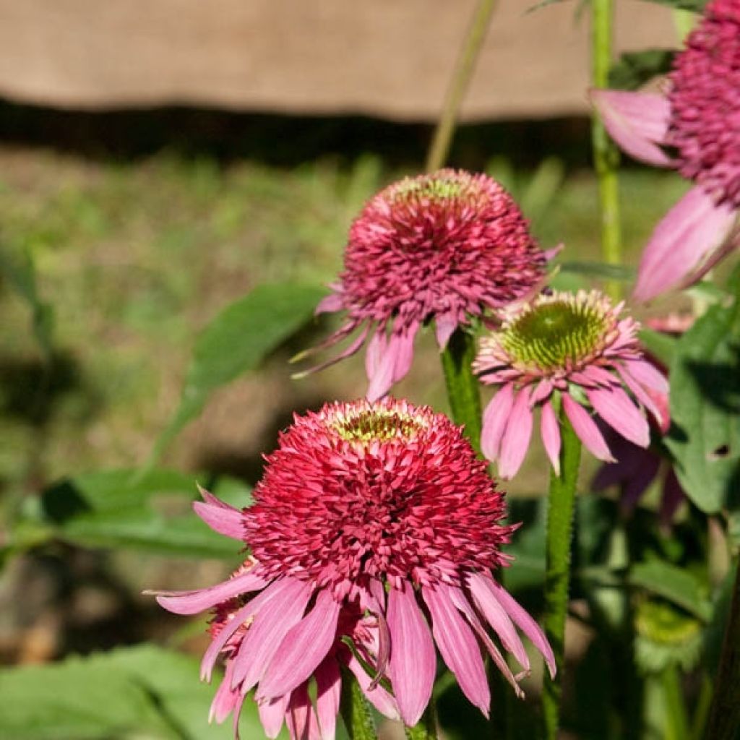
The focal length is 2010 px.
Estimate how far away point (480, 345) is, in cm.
45.4
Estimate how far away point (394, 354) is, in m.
0.445
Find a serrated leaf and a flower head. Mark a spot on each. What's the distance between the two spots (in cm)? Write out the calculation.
Serrated leaf: pixel (240, 345), depth ≈ 55.8 cm
Flower head: pixel (360, 571), depth ≈ 37.2 cm
Offset across the image ≈ 5.6 cm
Depth offset = 55.8 − 37.2 = 18.6 cm
Total distance = √(offset across the image² + depth offset²) = √(5.6² + 18.6²) = 19.4 cm
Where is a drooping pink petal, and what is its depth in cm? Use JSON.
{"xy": [410, 653], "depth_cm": 36.1}
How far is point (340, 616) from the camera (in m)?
0.371
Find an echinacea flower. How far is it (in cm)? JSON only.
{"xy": [428, 267], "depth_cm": 44.6}
